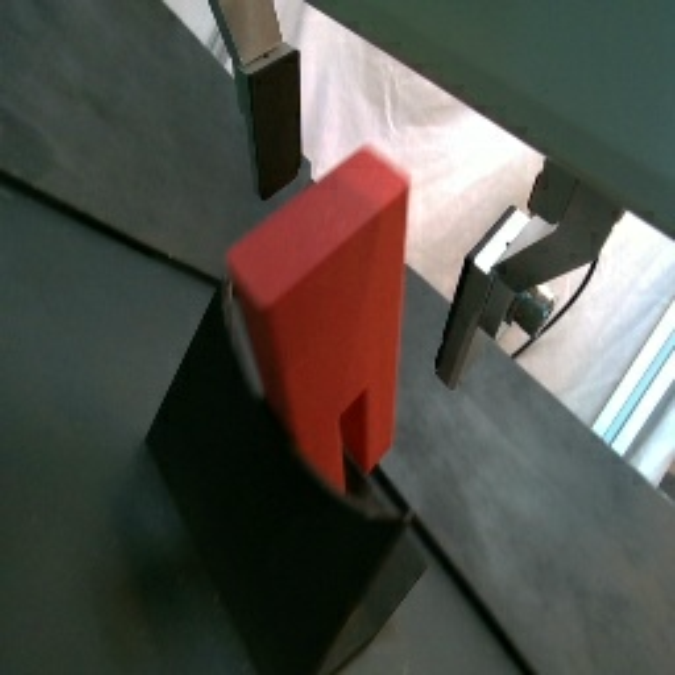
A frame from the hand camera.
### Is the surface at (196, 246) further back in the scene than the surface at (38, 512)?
Yes

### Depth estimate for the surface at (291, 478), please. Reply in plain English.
162 millimetres from the camera.

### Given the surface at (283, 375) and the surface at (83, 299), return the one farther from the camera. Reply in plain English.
The surface at (83, 299), I'd say.

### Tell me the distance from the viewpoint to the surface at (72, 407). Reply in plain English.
That's 191 millimetres.

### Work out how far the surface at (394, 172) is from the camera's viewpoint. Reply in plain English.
It's roughly 144 millimetres from the lens.

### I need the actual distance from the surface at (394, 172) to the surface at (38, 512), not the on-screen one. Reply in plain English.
153 millimetres

